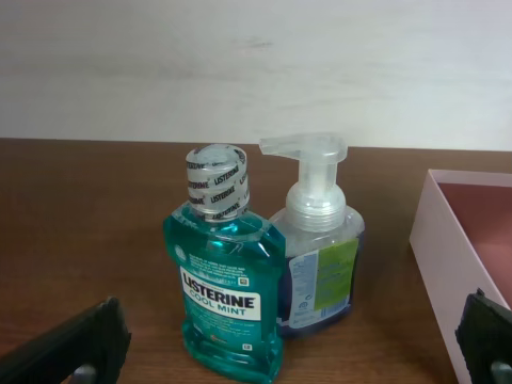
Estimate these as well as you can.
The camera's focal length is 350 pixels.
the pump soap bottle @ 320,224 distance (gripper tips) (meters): 0.14
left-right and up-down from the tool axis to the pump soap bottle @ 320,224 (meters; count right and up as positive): (0.02, -0.05)
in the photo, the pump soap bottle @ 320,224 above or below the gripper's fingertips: above
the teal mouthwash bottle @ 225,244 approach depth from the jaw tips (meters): 0.08
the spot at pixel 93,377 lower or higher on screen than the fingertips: lower
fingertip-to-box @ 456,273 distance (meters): 0.23
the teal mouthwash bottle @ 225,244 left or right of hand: left
